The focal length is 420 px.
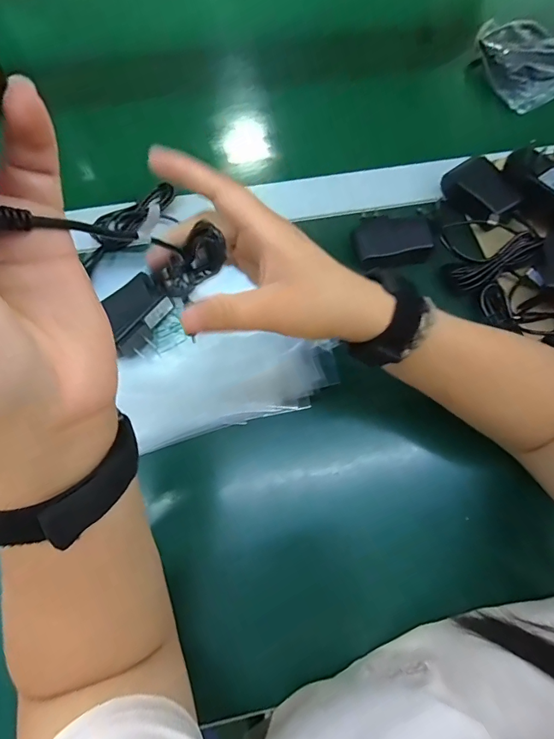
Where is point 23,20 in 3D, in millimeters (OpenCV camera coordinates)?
(-376, -518, 623)

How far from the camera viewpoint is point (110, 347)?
15.5 centimetres

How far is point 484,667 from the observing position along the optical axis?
0.228 m

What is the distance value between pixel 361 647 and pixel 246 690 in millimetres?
120

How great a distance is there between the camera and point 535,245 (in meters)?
0.391

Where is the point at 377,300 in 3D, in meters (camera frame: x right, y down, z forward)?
(0.059, -0.041, 0.249)

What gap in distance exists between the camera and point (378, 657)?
27.9 centimetres

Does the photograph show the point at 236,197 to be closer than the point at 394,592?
Yes

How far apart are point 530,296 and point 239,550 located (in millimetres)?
391

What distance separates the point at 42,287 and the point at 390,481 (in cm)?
41.6

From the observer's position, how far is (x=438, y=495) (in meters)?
0.444

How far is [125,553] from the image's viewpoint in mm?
270

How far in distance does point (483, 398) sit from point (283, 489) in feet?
0.857

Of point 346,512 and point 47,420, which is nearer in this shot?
point 47,420

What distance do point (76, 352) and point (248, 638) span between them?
0.389 meters

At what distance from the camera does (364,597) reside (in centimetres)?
44.4

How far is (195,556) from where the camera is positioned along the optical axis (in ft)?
1.434

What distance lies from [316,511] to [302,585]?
0.252ft

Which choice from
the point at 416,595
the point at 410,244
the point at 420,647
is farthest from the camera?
the point at 416,595

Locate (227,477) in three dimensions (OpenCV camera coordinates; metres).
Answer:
(-0.057, 0.122, 0.476)

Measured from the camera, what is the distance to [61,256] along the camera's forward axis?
145 millimetres

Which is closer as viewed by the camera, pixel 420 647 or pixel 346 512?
pixel 420 647

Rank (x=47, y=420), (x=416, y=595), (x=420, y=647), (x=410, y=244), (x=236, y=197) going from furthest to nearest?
(x=416, y=595) > (x=410, y=244) > (x=420, y=647) > (x=236, y=197) > (x=47, y=420)
